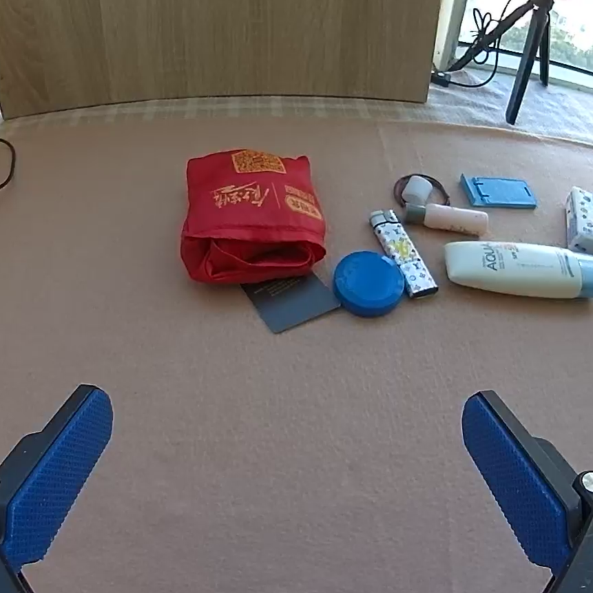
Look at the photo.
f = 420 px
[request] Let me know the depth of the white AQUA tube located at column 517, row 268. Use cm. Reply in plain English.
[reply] The camera is separated from the white AQUA tube located at column 517, row 268 by 28.1 centimeters.
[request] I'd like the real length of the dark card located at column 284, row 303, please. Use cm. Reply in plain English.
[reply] The physical length of the dark card located at column 284, row 303 comes to roughly 5.0 centimeters.
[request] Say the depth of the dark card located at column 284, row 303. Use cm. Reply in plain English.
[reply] The dark card located at column 284, row 303 lies at roughly 28.8 centimeters from the camera.
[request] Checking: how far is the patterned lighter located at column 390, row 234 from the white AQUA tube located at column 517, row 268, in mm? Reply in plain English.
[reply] The patterned lighter located at column 390, row 234 and the white AQUA tube located at column 517, row 268 are 101 millimeters apart.
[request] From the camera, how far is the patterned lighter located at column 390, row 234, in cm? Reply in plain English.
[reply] The patterned lighter located at column 390, row 234 is at a depth of 31.8 centimeters.
